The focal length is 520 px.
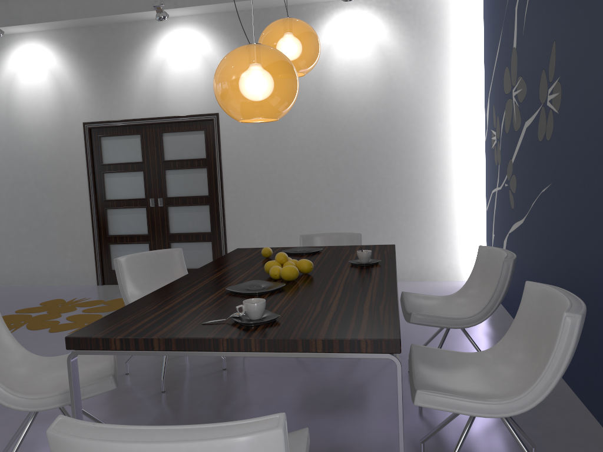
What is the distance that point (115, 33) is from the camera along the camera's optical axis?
6.29m

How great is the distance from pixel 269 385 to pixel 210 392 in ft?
1.20

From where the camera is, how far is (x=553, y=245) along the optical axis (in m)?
3.23

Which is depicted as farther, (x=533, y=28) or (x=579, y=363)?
(x=533, y=28)

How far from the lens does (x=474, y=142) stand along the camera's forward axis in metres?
5.74

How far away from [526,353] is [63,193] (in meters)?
6.08

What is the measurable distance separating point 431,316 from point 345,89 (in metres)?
3.71

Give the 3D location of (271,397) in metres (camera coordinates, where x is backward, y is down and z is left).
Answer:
(-3.06, 1.01, 0.17)

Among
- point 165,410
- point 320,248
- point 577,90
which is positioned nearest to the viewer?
point 577,90

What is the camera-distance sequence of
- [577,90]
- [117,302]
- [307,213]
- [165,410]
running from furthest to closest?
1. [307,213]
2. [117,302]
3. [165,410]
4. [577,90]

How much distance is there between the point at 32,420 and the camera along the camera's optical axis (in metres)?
2.18

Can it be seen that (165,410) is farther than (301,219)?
No

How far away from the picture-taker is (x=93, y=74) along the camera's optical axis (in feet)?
21.0

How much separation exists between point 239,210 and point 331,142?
4.47 feet

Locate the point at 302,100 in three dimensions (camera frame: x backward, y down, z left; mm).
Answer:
(-6001, -1445, -17)

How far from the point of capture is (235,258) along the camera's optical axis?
10.8 feet

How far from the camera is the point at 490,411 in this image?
1.79 metres

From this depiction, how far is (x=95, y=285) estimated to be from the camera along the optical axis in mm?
6680

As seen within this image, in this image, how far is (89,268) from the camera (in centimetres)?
668

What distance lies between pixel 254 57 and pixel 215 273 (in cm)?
123

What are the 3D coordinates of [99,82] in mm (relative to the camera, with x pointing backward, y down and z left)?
(-6391, -1762, 2468)

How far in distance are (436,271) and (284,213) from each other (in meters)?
1.88
